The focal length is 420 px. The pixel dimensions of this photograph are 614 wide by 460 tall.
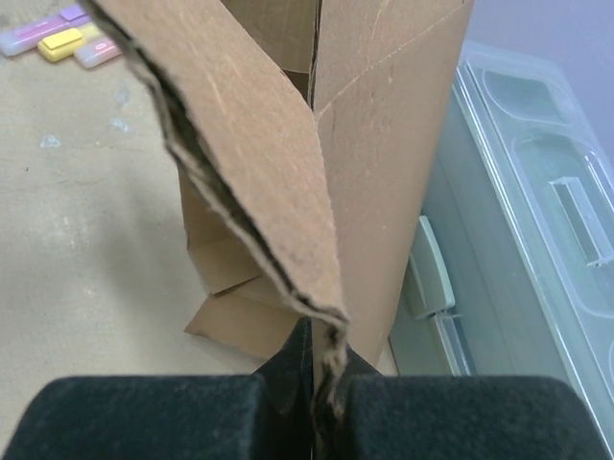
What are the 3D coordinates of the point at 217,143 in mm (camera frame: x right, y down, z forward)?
(-13, -13, 61)

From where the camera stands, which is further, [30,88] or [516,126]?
[30,88]

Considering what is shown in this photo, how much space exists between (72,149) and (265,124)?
0.427m

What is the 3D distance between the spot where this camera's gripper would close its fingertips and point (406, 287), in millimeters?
276

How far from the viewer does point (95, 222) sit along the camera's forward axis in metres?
0.406

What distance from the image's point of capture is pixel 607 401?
278 millimetres

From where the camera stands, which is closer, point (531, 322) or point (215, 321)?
point (531, 322)

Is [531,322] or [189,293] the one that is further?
[189,293]

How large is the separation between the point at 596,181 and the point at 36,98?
0.564m

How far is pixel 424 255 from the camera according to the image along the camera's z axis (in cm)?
37.8

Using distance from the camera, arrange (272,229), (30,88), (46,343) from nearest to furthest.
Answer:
(272,229) < (46,343) < (30,88)

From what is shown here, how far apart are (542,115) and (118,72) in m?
0.460

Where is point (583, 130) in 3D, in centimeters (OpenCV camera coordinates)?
(28.7, -10.3, 41.8)

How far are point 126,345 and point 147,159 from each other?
196 millimetres

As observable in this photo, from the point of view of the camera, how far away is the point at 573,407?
3.1 centimetres

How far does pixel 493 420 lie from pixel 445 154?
0.393 meters

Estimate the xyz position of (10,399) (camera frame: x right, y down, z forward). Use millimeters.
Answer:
(-230, 131, 327)

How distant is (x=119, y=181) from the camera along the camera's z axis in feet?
1.415

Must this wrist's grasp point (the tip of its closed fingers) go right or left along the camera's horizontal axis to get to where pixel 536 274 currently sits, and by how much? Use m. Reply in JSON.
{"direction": "right", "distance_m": 0.174}

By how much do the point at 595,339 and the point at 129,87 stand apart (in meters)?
0.514

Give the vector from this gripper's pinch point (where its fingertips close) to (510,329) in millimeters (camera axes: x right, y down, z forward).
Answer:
(166, 55, 191)

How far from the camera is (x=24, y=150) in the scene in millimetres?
408

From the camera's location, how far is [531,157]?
365 millimetres

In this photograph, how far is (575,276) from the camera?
0.320 meters

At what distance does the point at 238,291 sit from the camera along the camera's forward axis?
0.416m

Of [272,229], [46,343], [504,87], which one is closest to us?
[272,229]

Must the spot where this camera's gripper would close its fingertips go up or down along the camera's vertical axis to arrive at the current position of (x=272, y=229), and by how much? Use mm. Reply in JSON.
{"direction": "up", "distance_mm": 28}
